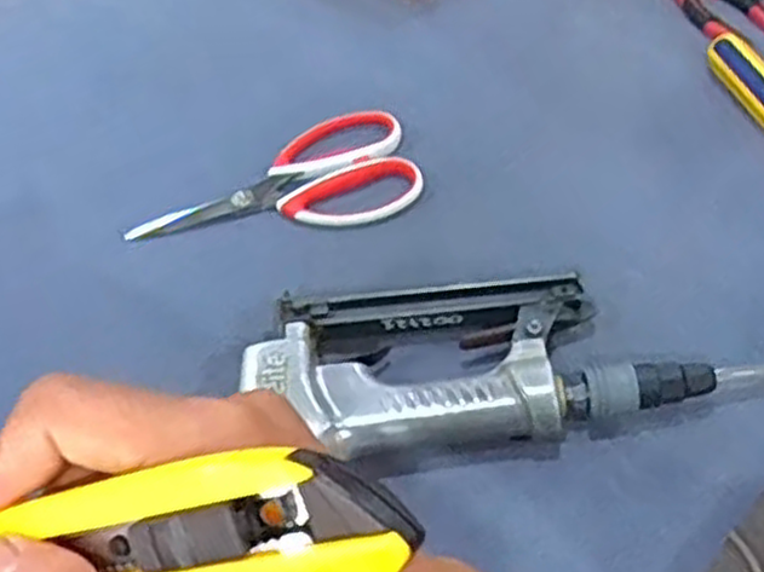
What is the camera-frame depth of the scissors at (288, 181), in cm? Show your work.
Opposite edges: (123, 238), (416, 164)
True size across the line of sight ≈ 20.3 cm
Size in the image = sqrt((416 - 123)^2 + (238 - 164)^2) = 302 px
Focal length ≈ 890 px
Distance from the camera = focal length * true size / size in the image = 890 * 20.3 / 302 = 59.8 cm
